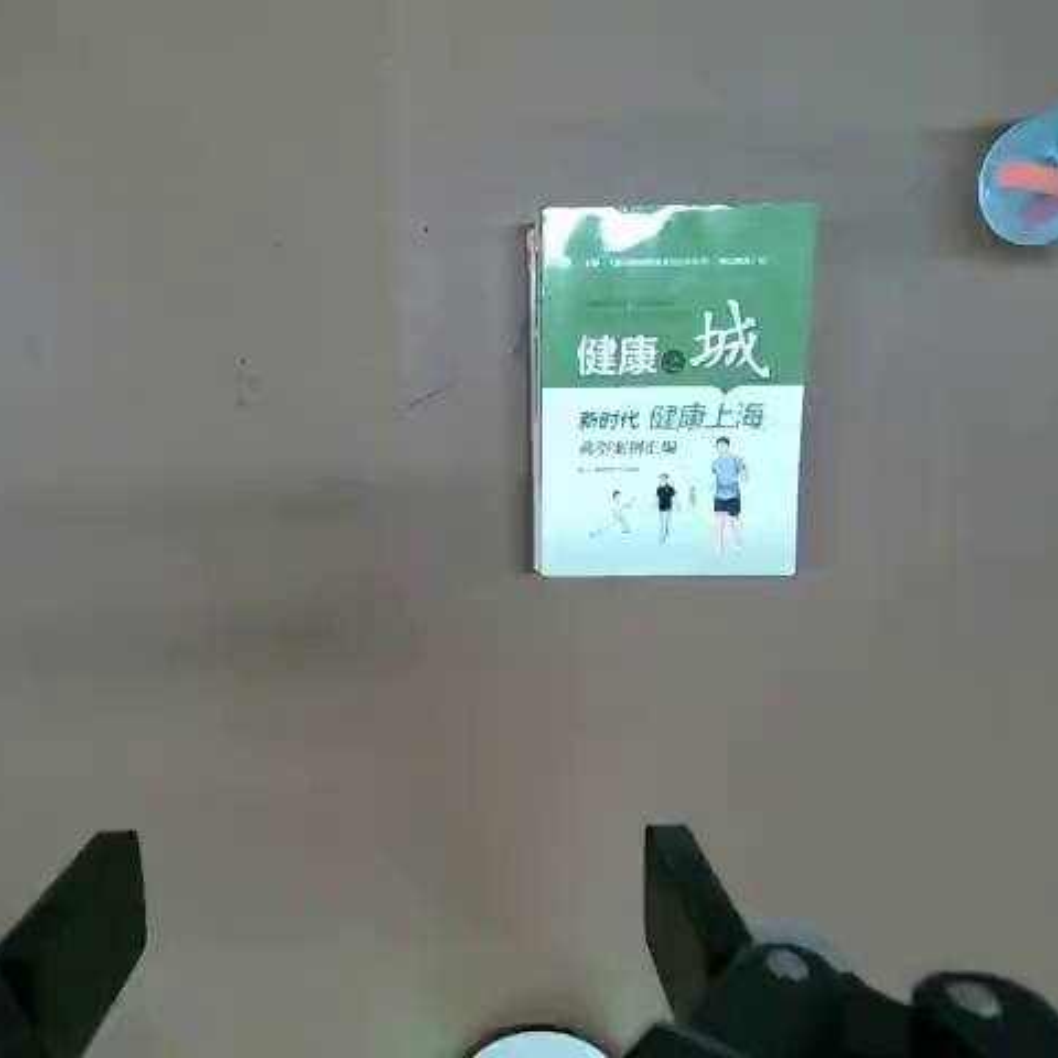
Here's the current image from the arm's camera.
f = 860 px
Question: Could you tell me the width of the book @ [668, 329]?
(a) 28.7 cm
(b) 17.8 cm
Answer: b

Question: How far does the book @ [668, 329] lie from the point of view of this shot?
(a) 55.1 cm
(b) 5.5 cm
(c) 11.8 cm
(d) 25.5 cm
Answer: a

